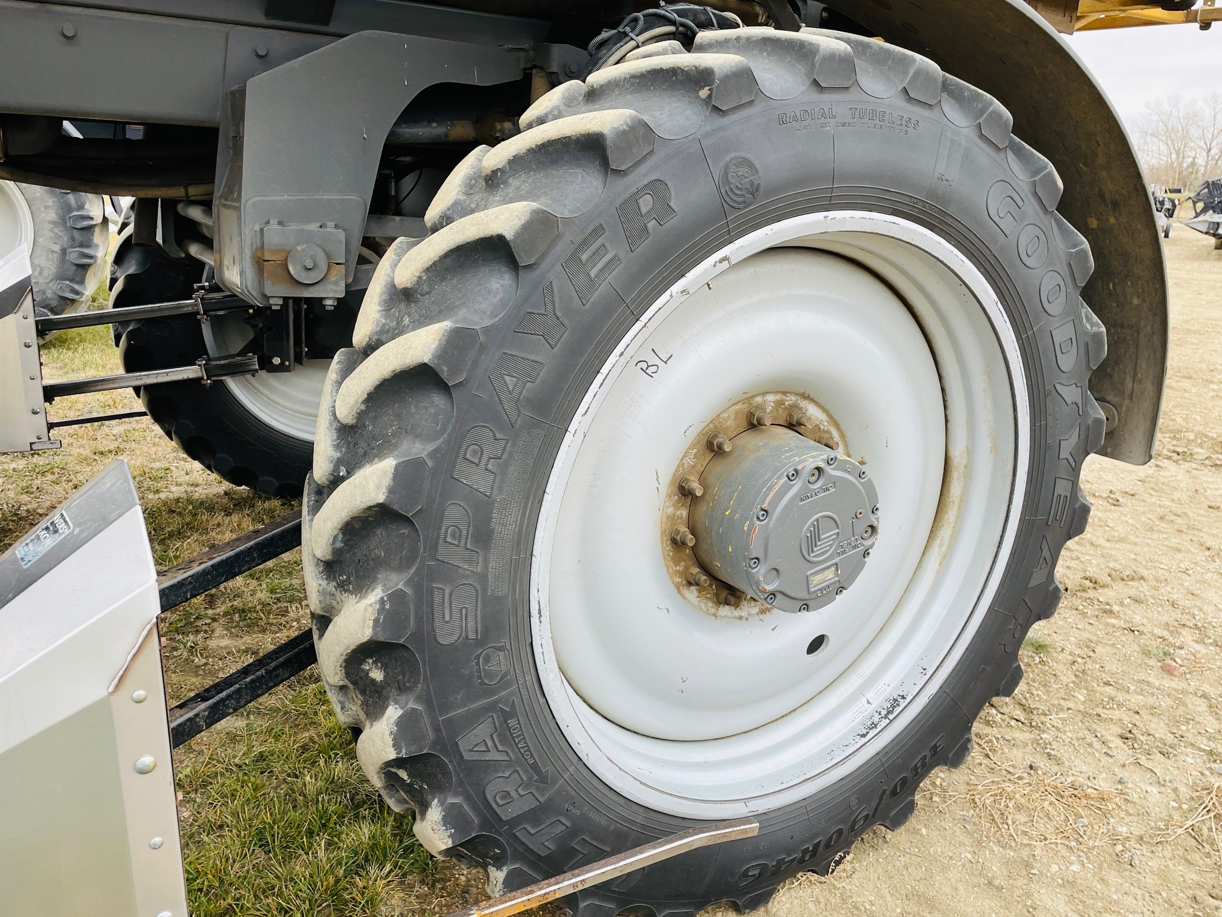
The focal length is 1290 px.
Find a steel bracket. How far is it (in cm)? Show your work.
Pixel: (323, 150)
Endpoints: (217, 278), (428, 38)
Span in pixels = sqrt((428 - 217)^2 + (278 - 38)^2) = 320 px
Real span ≈ 64.4 cm
Distance = focal length * real span / span in pixels = 1290 * 64.4 / 320 = 259.6 cm
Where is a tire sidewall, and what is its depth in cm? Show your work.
Pixel: (550, 399)
Endpoints: (507, 882), (917, 105)
Span in pixels = sqrt((917 - 507)^2 + (882 - 105)^2) = 879 px
Real span ≈ 155.4 cm
Distance = focal length * real span / span in pixels = 1290 * 155.4 / 879 = 228.1 cm
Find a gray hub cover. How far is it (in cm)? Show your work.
Pixel: (784, 520)
Endpoints: (701, 476), (864, 561)
Span in pixels = sqrt((864 - 701)^2 + (561 - 476)^2) = 184 px
Real span ≈ 35.4 cm
Distance = focal length * real span / span in pixels = 1290 * 35.4 / 184 = 248.2 cm
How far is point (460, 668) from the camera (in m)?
2.17
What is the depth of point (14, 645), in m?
1.94
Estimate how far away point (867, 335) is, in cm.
267.2
